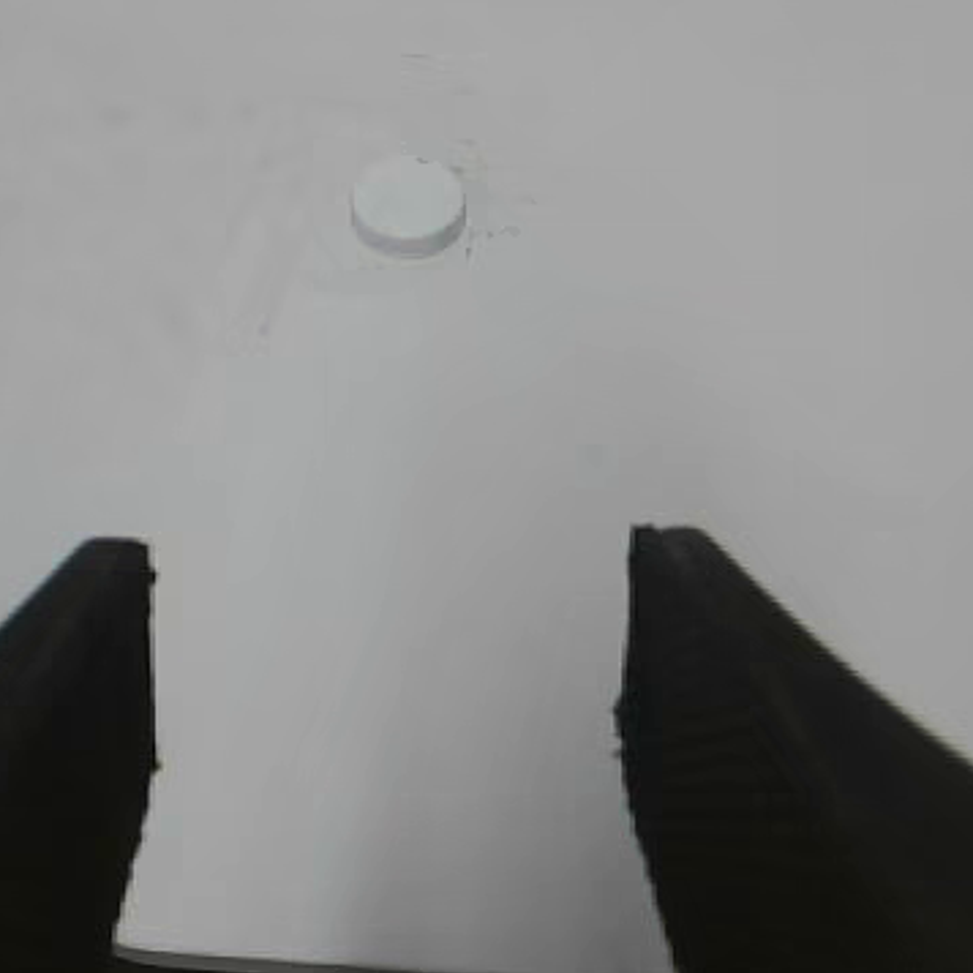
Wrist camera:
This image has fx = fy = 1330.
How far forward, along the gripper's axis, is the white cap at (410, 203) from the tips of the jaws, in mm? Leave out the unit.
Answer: 330
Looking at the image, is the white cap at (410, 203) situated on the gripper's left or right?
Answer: right
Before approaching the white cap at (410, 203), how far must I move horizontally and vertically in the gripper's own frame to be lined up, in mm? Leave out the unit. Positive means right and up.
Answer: [11, -68]
